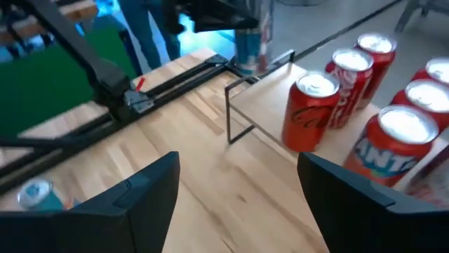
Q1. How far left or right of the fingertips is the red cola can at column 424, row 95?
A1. 23.3 cm to the right

